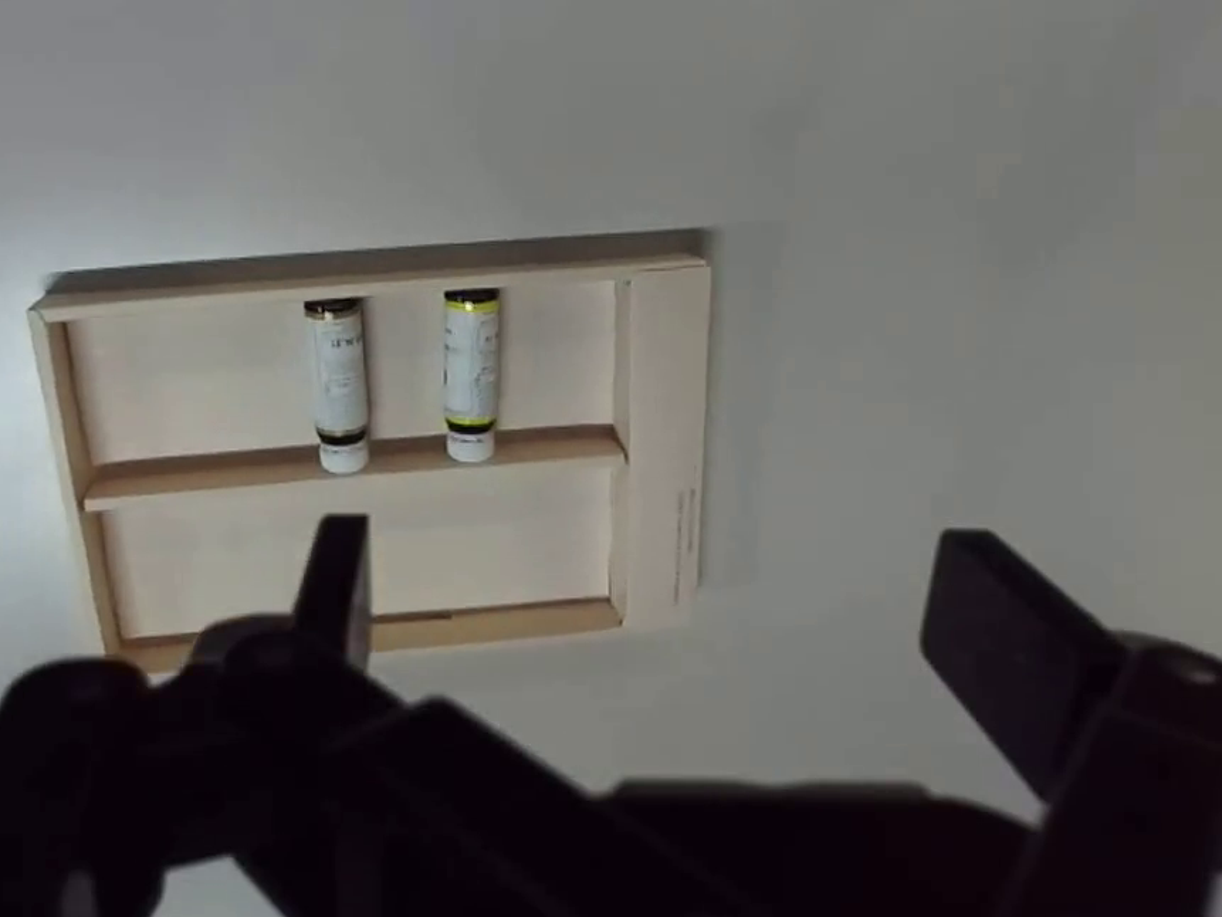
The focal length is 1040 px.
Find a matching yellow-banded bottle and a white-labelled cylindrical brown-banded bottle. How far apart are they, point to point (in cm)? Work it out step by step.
Matching yellow-banded bottle: pixel (473, 365), depth ~ 45.7 cm
White-labelled cylindrical brown-banded bottle: pixel (339, 378), depth ~ 45.1 cm
Offset in the image plane ~ 5.8 cm
Depth offset = 45.7 - 45.1 = 0.6 cm
Total distance = sqrt(offset in the image plane**2 + depth offset**2) = sqrt(5.8**2 + 0.6**2) = 5.8 cm
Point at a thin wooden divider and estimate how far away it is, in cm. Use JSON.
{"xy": [186, 477], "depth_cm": 46.9}
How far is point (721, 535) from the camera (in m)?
0.534
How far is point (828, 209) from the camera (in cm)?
48.2
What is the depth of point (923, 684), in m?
0.588
